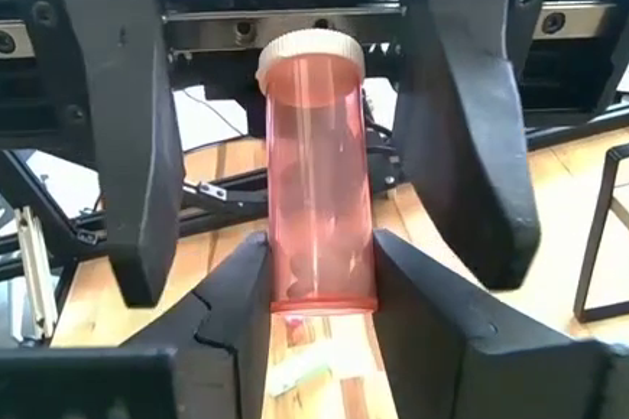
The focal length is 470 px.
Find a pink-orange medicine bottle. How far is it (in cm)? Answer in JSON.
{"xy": [313, 61], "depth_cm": 10.4}
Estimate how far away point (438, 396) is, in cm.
6.7
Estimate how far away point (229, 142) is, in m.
0.739
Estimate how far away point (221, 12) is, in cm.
10.7
